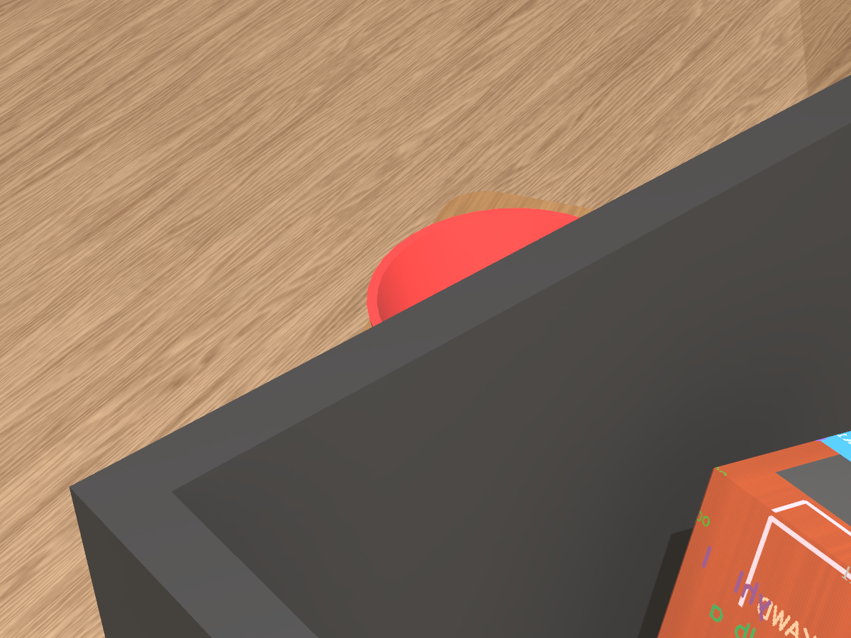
> Judging by depth only, is the spot at x=369, y=470 nearer to the viewer than the spot at x=128, y=297?
yes
> depth of the spot at x=401, y=262
Give it in mm. Digits only.
583
> Which one's nearer, the spot at x=127, y=610 or the spot at x=384, y=25?
spot at x=127, y=610
> Distance of the spot at x=584, y=164 from the lens, in mm? Digits only.
2200
> Now find how far the spot at x=384, y=25 is from the spot at x=369, y=470. Give it in mm. Digits only.
2173
> i need the depth for the spot at x=603, y=225
Give it in mm. Digits only.
348
> In the actual world, the spot at x=401, y=262 is how far from the spot at x=603, y=225, in mm? Digits only.
239
> Now find how far the spot at x=584, y=164 is from the spot at x=128, y=297. Give it in mm. Digits only.
535
